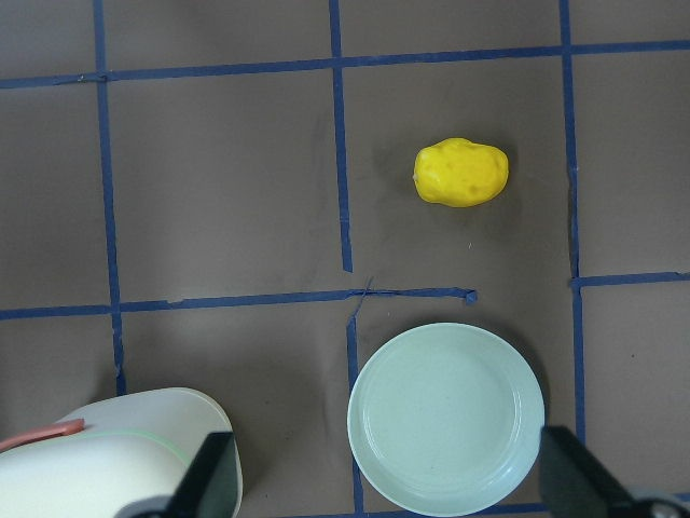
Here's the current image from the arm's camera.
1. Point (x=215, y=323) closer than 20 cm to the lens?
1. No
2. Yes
1. No
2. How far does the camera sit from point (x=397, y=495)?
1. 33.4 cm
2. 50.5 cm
2. 50.5 cm
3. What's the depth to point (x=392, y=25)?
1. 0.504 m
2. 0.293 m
1. 0.504 m
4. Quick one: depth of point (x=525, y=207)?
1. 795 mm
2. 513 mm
2. 513 mm
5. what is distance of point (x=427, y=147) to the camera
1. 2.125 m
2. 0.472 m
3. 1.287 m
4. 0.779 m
2. 0.472 m
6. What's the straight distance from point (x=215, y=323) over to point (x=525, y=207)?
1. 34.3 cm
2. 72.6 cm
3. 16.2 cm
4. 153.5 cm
1. 34.3 cm
